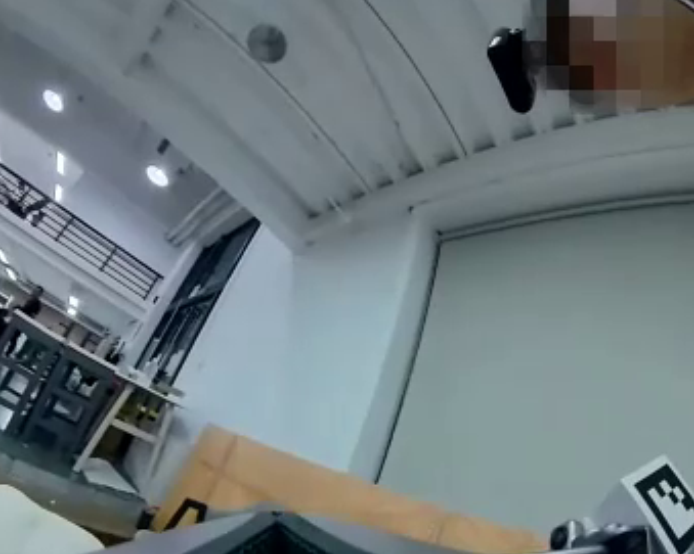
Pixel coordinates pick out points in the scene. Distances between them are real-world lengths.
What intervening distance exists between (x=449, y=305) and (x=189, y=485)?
1.85 m

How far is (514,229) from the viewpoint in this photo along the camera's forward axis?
5.974ft

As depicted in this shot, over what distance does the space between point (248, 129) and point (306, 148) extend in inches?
17.20

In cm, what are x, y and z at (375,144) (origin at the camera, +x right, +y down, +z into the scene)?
(20.5, -87.7, 210.1)

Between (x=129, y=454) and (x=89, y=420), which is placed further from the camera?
(x=129, y=454)

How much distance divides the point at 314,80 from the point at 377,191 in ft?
2.85

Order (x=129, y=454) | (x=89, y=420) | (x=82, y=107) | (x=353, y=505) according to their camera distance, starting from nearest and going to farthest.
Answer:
(x=353, y=505) → (x=89, y=420) → (x=129, y=454) → (x=82, y=107)

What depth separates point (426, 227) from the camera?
2.06 meters

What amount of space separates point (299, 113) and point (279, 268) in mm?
1326

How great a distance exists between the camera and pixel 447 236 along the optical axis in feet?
6.84

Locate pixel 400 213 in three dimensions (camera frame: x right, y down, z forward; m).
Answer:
(0.365, -0.436, 2.219)

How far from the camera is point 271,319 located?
2.32 metres

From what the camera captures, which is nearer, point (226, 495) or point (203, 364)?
point (226, 495)

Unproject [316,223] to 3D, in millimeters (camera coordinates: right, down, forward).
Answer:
(-249, -453, 2673)

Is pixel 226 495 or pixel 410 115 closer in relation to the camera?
pixel 226 495

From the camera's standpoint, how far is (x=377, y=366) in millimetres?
1427

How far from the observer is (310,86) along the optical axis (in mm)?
1861

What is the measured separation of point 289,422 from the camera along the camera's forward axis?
4.835 feet

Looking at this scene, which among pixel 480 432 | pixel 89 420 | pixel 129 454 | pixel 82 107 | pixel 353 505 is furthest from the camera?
pixel 82 107

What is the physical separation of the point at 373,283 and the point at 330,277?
0.42m

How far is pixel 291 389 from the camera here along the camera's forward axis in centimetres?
165.1

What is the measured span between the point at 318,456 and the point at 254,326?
1412 millimetres

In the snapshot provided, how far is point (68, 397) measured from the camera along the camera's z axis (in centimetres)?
141.8
